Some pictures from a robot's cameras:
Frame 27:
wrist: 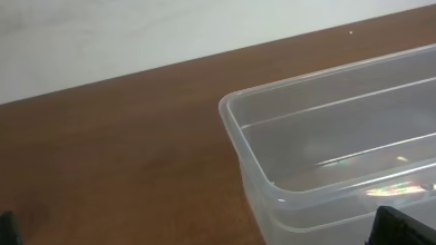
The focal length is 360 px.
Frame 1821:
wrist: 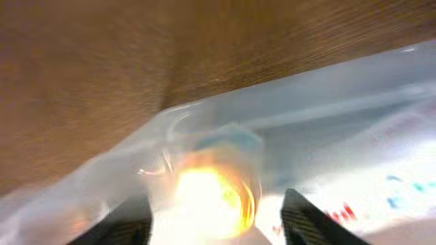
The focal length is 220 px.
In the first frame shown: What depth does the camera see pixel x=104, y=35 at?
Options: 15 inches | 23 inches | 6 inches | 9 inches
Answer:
23 inches
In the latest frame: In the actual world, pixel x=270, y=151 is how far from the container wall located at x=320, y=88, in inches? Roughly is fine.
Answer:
2 inches
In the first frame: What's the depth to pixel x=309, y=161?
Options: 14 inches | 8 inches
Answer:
14 inches
